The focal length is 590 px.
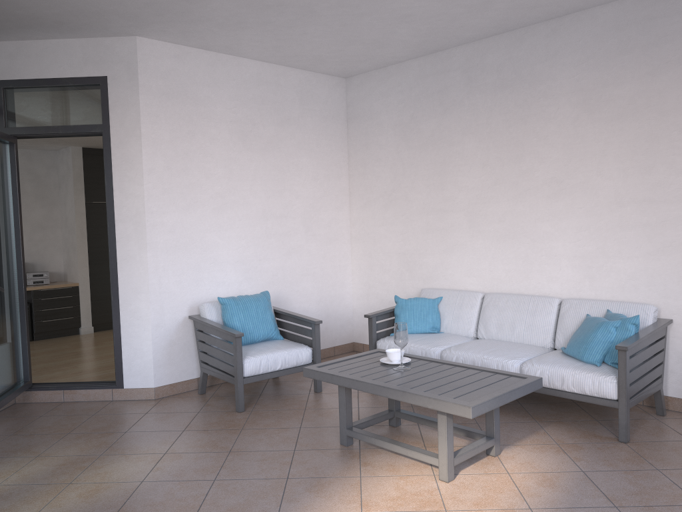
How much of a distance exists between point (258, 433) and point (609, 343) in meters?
2.37

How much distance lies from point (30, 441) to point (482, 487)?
2.94 m

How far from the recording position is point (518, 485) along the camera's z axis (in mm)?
3047

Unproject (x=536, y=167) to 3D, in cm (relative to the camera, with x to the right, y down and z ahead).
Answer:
(157, -71, 473)

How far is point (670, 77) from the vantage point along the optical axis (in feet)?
13.1

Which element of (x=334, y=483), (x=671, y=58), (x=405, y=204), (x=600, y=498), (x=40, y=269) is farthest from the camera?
(x=40, y=269)

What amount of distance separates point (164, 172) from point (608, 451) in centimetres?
377

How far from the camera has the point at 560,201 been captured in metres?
4.61

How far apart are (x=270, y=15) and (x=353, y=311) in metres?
3.18

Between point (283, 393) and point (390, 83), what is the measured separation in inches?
123

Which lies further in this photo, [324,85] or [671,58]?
[324,85]

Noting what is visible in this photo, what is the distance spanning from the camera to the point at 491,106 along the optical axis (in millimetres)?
4997

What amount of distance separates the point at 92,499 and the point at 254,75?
3.79 meters

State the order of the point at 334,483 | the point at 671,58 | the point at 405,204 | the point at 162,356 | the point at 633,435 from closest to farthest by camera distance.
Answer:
the point at 334,483
the point at 633,435
the point at 671,58
the point at 162,356
the point at 405,204

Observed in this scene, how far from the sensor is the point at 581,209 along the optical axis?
449cm

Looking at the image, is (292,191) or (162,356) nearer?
(162,356)

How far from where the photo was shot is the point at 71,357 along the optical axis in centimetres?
703

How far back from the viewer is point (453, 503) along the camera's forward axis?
9.43 ft

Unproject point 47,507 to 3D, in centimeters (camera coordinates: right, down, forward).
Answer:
(-148, 127, 297)

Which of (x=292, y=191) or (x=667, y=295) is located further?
(x=292, y=191)

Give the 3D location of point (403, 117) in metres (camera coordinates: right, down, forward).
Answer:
(0.61, -1.34, 5.68)

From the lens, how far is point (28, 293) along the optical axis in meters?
8.17

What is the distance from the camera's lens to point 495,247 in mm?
5048
